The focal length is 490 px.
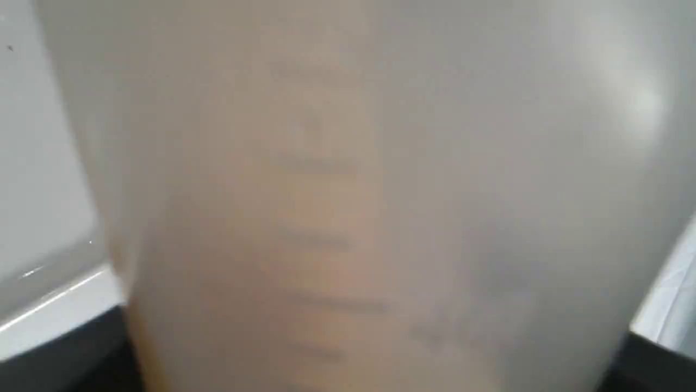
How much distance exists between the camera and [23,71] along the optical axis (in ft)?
0.782

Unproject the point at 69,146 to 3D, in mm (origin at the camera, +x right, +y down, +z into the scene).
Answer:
(-154, -21, 269)

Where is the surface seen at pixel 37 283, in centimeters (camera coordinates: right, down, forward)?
(-16.8, 5.3, 26.4)

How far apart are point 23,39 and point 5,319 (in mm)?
141

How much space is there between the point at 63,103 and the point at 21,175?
4.4 cm

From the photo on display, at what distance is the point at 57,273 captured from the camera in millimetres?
275

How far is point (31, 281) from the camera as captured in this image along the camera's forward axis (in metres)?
0.261

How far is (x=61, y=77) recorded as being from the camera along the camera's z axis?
25.2 centimetres

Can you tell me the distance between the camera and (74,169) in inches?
10.81

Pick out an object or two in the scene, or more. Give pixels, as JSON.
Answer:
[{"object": "translucent bottle wall", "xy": [348, 218]}]

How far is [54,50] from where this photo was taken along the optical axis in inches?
9.67

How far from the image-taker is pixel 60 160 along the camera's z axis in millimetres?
266

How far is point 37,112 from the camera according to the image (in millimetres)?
248

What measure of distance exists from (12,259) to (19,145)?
0.059 m

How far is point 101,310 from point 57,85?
143mm
